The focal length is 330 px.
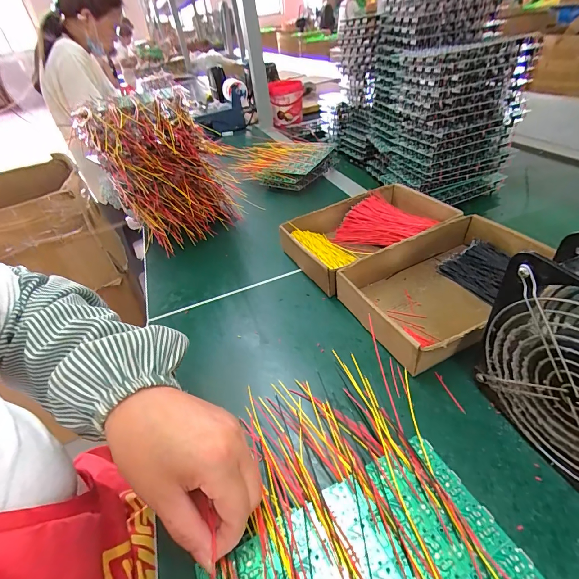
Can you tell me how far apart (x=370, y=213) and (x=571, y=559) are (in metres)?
0.437

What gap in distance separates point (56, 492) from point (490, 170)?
2.372ft

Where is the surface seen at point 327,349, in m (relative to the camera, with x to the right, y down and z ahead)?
(0.042, 0.067, 0.370)

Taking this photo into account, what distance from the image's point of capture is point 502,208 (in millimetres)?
662

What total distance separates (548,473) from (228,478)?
24.5cm

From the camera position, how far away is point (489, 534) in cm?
20.9

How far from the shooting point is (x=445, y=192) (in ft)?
1.942

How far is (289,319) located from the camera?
0.420 m

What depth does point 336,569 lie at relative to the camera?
206 mm

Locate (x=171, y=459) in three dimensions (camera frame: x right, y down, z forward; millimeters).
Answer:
(-70, 102, 198)

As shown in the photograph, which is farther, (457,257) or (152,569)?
(457,257)

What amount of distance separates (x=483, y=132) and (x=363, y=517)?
1.916 ft

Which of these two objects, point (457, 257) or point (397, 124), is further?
point (397, 124)

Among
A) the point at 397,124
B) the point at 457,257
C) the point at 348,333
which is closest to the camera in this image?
the point at 348,333

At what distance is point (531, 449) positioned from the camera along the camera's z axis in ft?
0.881

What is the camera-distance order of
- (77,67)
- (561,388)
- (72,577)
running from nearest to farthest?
1. (72,577)
2. (561,388)
3. (77,67)

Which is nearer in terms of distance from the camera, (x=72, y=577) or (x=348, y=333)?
(x=72, y=577)

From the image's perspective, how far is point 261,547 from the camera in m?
0.219

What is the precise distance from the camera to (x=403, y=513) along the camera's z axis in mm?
223

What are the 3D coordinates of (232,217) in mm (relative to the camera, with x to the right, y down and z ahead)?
(-108, -137, 626)

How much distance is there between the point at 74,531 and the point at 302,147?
0.769m

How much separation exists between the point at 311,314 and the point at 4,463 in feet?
1.002

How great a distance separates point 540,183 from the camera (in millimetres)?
654
